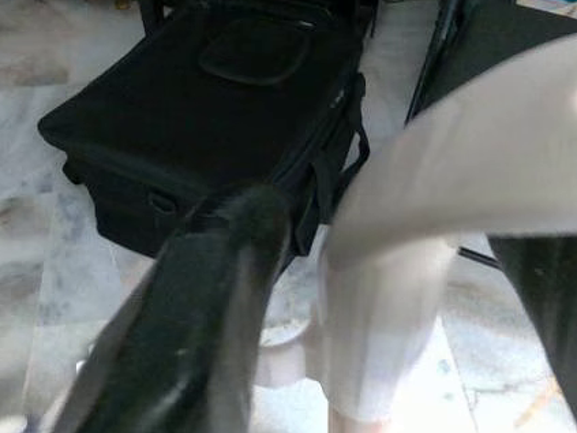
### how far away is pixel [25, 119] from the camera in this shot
116.9 cm

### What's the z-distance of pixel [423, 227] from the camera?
7.2 cm

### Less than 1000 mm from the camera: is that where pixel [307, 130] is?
yep

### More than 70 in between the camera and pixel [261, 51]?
nope

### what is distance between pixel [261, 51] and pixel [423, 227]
90.4 cm

